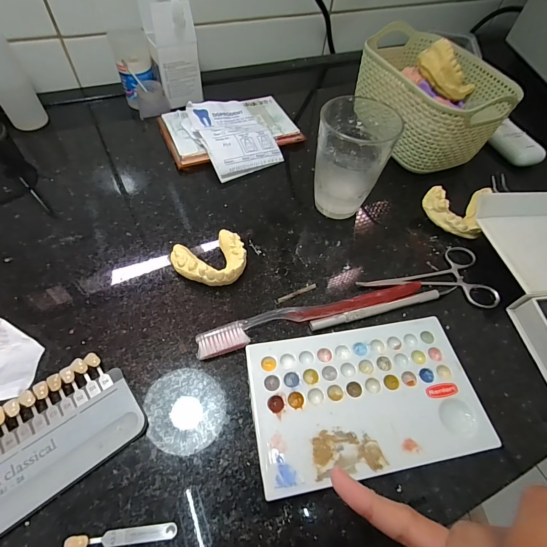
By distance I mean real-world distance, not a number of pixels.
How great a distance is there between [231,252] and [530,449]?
25.8 centimetres

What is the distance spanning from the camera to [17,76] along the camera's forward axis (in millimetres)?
365

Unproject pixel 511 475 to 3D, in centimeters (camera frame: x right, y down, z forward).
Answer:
(15.4, 13.1, 20.9)

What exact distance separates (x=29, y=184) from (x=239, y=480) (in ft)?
1.56

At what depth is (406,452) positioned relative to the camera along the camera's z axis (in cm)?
20.2

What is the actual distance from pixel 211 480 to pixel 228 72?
1.789ft

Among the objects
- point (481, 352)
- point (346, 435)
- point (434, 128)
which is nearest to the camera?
point (346, 435)

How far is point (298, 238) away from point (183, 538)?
0.23 meters

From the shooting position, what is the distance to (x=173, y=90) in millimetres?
426

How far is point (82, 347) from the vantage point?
0.769 ft

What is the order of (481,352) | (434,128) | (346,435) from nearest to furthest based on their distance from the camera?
(346,435), (481,352), (434,128)

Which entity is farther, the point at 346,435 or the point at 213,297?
the point at 213,297

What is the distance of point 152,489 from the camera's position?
191mm

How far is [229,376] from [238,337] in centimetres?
2.8

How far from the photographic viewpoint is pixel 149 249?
0.29 metres

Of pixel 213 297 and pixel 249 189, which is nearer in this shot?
pixel 213 297

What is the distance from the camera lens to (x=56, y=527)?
179mm

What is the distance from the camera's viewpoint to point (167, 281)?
272mm

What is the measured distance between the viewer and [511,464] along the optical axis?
21.1cm

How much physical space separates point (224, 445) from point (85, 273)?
0.18 m

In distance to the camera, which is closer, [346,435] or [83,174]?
[346,435]

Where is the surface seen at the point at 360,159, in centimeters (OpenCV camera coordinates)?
(6.9, -9.1, 25.7)

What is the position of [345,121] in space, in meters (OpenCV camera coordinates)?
(0.065, -0.138, 0.292)
